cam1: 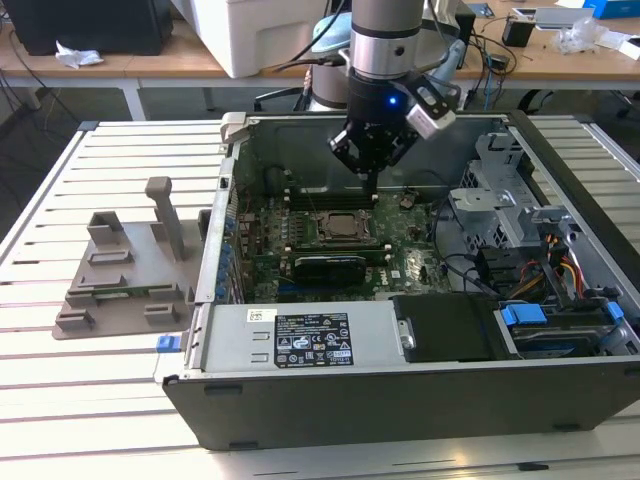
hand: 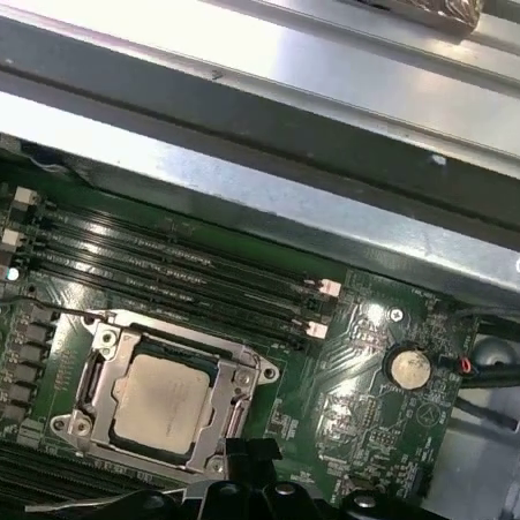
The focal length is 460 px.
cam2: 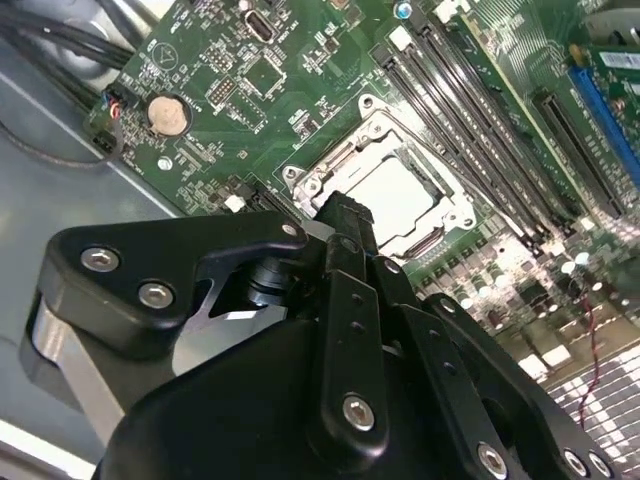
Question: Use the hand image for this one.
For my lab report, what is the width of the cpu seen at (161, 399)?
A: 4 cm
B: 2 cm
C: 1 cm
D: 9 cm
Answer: A

